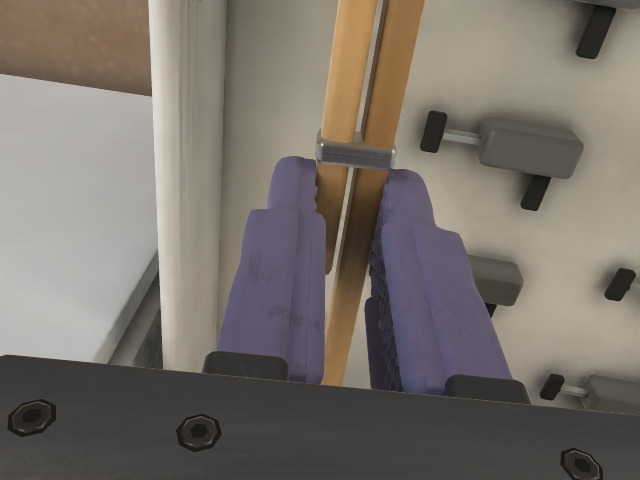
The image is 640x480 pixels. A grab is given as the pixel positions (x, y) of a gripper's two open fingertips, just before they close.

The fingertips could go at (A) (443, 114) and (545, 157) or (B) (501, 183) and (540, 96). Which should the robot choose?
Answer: B

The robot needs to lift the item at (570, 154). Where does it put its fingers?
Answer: [[483, 175], [509, 97]]

